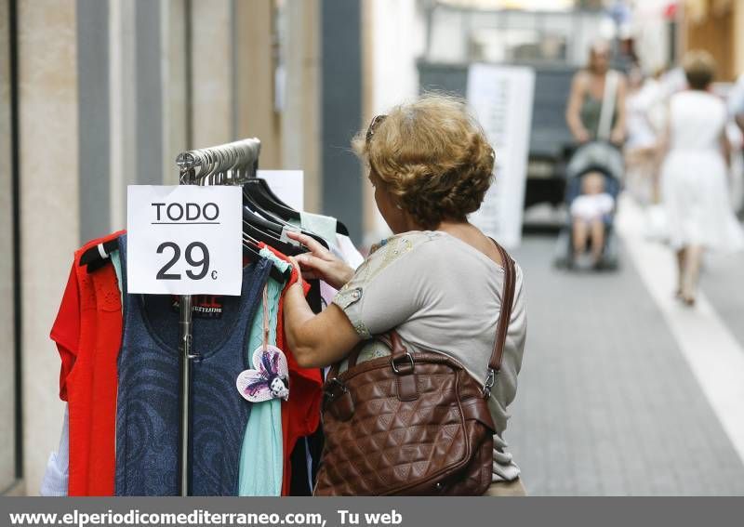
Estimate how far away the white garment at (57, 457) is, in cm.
664.8
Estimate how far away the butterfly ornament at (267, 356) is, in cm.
625.8
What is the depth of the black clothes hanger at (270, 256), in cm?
637.1
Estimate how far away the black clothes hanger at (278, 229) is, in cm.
683.2
